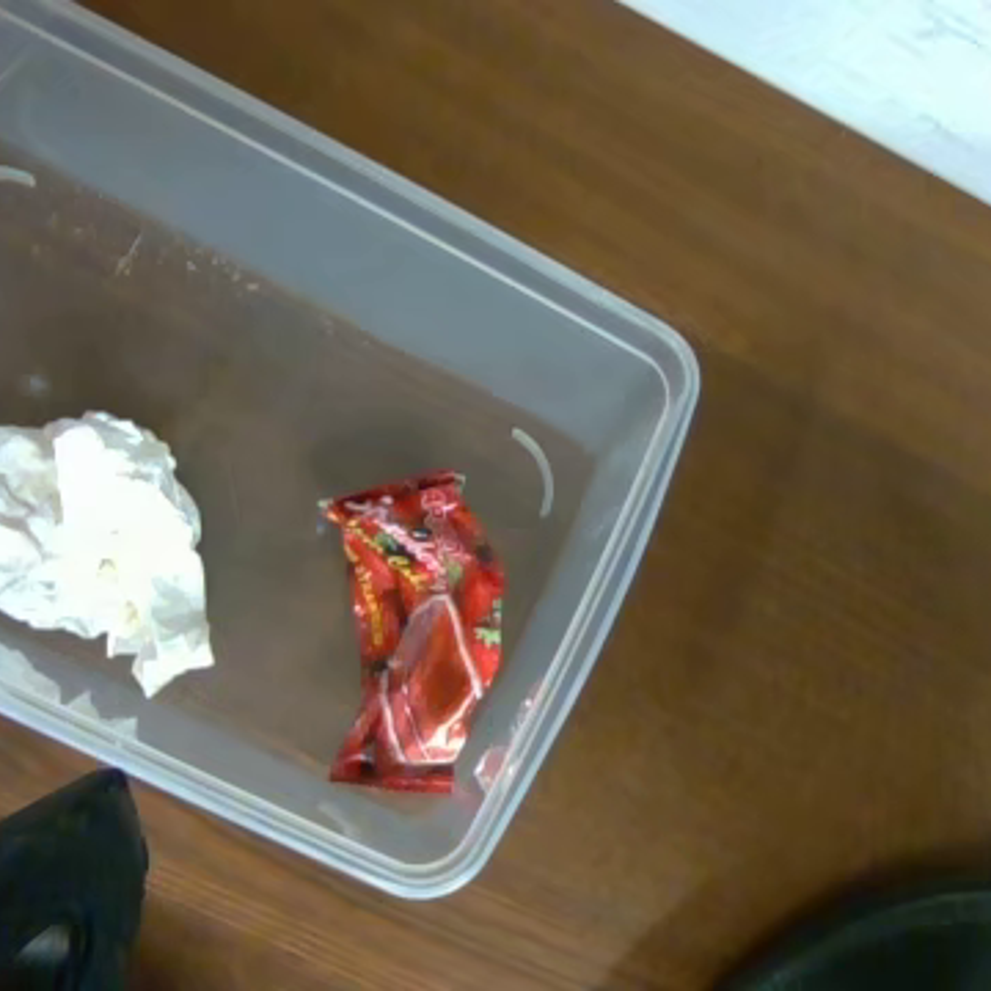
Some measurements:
Is the white tissue wad near (81, 562) located on the left relative to the gripper in this image?
a: No b: Yes
b
How far should I advance the hand so its fingertips are level with the white tissue wad near (81, 562)?
a: 18.7 cm b: 12.5 cm
a
